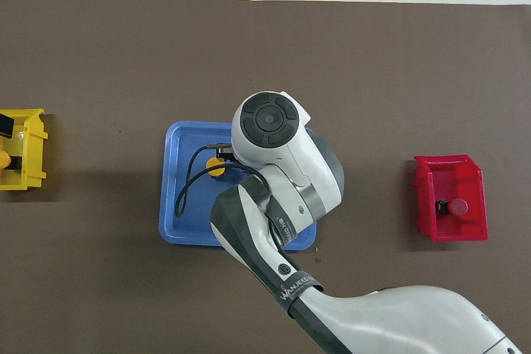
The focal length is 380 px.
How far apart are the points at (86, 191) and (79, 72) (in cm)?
27.3
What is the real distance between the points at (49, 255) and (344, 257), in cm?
63.7
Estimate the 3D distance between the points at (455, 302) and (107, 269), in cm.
69.6
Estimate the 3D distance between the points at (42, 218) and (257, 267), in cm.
61.0
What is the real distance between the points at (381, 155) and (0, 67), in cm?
89.0
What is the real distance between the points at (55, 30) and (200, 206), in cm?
52.6
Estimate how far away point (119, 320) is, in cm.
81.7
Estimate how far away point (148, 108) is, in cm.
87.6
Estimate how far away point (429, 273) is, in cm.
82.9
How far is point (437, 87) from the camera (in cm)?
87.7
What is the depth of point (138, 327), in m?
0.81
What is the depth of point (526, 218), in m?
0.84
